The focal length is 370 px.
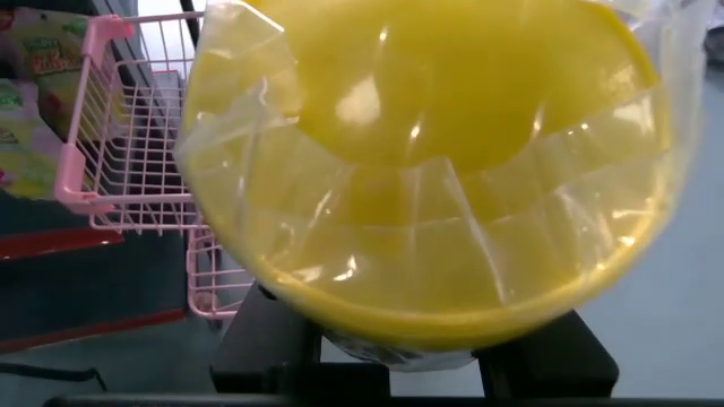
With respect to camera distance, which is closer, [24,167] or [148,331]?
[24,167]

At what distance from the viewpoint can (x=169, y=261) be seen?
976mm

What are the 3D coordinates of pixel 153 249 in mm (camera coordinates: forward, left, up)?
(982, 548, -115)

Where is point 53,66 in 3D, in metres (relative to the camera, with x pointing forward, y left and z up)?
(0.576, 0.476, 0.216)

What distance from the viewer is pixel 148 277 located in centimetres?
95.3

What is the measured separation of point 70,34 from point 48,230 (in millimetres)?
306

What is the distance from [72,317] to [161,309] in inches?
7.64

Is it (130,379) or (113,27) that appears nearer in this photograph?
(113,27)

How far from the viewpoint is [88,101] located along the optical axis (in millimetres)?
496

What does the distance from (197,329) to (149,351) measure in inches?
4.81

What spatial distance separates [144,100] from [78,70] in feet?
0.312

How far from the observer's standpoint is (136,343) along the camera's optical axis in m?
0.980

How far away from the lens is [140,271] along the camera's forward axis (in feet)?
3.132

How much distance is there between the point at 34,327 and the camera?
87.1 centimetres

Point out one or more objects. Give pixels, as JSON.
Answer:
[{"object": "chip can", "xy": [440, 170]}]

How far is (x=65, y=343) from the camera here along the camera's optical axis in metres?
0.949

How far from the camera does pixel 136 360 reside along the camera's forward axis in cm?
96.5
